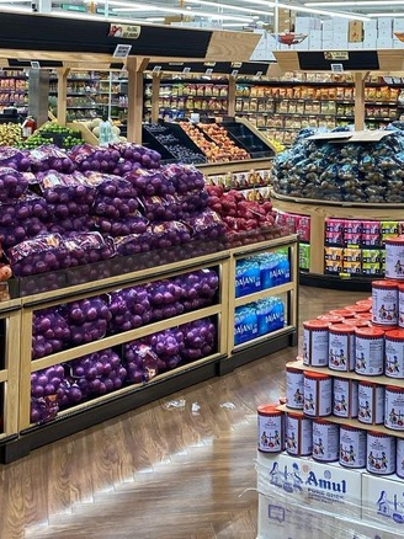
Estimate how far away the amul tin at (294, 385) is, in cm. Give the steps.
Endpoints: (294, 366), (294, 409)
True span ~ 14.4 cm
Span in the image = 409 - 366 = 43 px
Focal length ~ 890 px
Depth = focal length * true span / span in the image = 890 * 14.4 / 43 = 298.0 cm
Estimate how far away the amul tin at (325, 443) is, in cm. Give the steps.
Endpoints: (324, 420), (324, 462)
True span ~ 14.0 cm
Span in the image = 462 - 420 = 42 px
Depth = focal length * true span / span in the image = 890 * 14.0 / 42 = 296.7 cm
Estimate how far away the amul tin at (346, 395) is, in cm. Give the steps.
Endpoints: (345, 379), (345, 418)
True span ~ 12.7 cm
Span in the image = 418 - 379 = 39 px
Depth = focal length * true span / span in the image = 890 * 12.7 / 39 = 289.8 cm
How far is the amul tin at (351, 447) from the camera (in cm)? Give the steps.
Endpoints: (353, 427), (352, 468)
True span ~ 13.3 cm
Span in the image = sqrt((353 - 352)**2 + (468 - 427)**2) = 41 px
Depth = focal length * true span / span in the image = 890 * 13.3 / 41 = 288.7 cm
